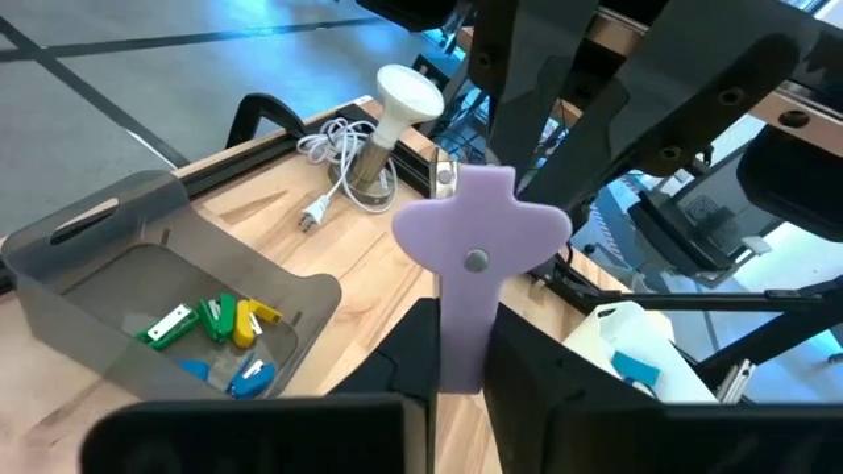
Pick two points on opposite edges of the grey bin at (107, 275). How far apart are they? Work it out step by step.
True size ≈ 14.7 cm
Edge pixels: (107, 375), (205, 219)
Size in the image = sqrt((205 - 107)^2 + (375 - 219)^2) = 184 px
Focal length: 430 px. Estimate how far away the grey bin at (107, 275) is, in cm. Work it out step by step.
Depth = focal length * true size / size in the image = 430 * 14.7 / 184 = 34.4 cm
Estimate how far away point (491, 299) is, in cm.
9.0
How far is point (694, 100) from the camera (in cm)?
10.5
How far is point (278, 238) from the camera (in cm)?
48.3
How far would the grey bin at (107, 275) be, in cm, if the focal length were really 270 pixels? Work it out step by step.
Depth = focal length * true size / size in the image = 270 * 14.7 / 184 = 21.6 cm
